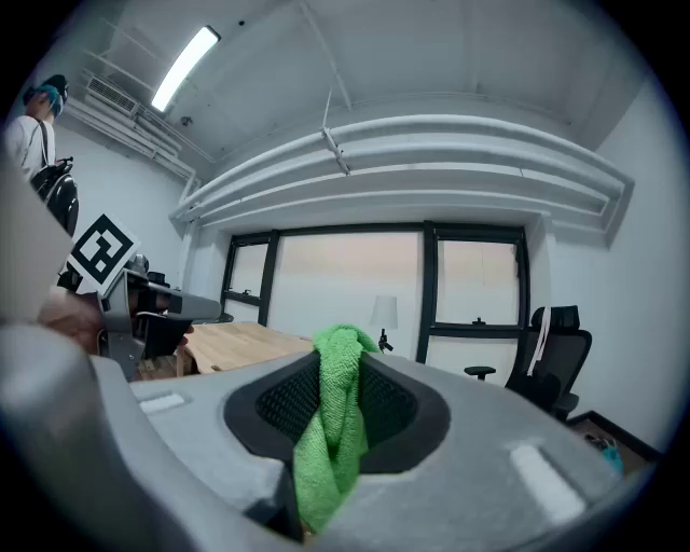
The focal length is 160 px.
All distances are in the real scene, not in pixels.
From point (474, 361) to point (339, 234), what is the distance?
1.682 meters

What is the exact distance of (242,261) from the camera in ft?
6.849

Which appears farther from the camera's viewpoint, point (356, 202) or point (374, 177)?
point (356, 202)

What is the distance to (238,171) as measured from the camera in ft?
3.544

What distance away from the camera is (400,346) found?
125.8 centimetres

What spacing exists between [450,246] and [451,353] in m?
0.875

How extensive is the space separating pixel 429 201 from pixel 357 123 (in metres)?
0.702

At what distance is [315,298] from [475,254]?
59.34 inches

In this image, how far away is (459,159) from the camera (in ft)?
2.520

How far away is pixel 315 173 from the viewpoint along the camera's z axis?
1110 millimetres

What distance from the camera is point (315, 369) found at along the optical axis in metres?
0.091

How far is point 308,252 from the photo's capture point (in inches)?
67.36

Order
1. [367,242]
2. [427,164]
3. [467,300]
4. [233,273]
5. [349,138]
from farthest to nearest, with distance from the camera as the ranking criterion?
1. [233,273]
2. [367,242]
3. [467,300]
4. [427,164]
5. [349,138]

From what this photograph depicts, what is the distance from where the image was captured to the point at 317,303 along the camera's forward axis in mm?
1582

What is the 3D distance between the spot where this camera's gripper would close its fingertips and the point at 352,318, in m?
1.385

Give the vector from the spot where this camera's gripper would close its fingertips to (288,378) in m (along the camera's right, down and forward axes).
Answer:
(-0.018, -0.004, -0.041)

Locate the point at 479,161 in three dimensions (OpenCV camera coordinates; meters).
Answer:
(0.866, -0.707, 0.728)

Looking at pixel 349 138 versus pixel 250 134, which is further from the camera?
pixel 250 134

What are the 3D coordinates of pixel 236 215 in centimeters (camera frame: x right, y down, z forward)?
(-135.4, -74.0, 181.8)

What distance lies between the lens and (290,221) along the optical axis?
160.1cm

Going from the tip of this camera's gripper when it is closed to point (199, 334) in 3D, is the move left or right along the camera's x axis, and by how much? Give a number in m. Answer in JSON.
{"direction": "left", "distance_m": 0.859}

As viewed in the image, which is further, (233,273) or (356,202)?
(233,273)

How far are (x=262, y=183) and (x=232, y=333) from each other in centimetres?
123.3

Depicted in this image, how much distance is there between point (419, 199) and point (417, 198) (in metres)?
0.018

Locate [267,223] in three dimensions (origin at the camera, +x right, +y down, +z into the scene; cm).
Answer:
(-82.9, -54.8, 168.9)

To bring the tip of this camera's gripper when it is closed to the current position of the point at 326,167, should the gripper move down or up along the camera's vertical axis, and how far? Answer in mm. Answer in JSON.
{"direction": "up", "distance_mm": 812}

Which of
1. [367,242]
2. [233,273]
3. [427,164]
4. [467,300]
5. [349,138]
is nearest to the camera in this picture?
[349,138]
